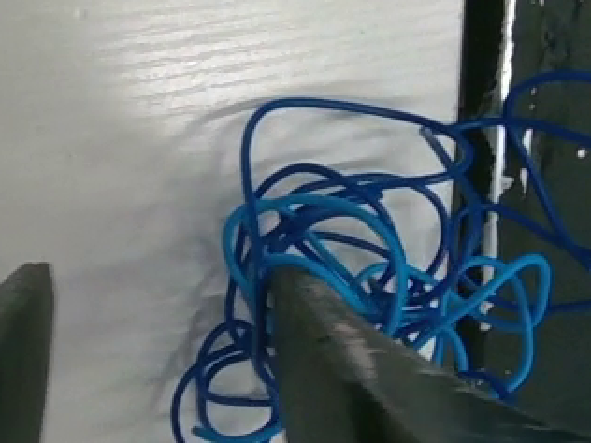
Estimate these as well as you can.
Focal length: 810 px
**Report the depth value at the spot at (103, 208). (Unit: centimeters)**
It's roughly 15.7 cm from the lens.

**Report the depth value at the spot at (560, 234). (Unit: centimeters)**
It's roughly 20.8 cm from the lens.

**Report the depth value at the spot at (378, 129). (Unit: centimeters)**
It's roughly 17.8 cm from the lens.

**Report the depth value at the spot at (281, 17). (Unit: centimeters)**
It's roughly 15.8 cm from the lens.

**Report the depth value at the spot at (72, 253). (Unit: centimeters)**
It's roughly 15.8 cm from the lens.

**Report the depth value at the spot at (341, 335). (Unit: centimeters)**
It's roughly 10.8 cm from the lens.

